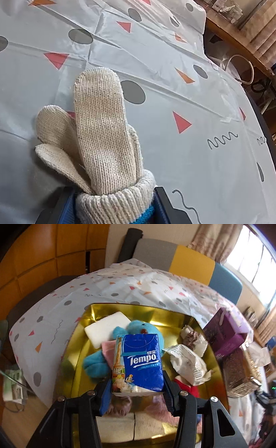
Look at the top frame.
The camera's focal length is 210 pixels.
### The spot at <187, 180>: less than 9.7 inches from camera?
yes

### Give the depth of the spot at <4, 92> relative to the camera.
approx. 5.3 inches

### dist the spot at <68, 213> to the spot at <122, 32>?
approx. 9.9 inches

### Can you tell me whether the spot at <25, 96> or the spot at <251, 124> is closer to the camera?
the spot at <25, 96>

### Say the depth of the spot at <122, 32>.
approx. 10.9 inches

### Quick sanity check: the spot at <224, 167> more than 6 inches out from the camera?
yes

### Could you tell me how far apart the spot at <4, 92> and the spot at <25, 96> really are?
approx. 0.7 inches

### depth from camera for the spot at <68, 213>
approx. 3.4 inches

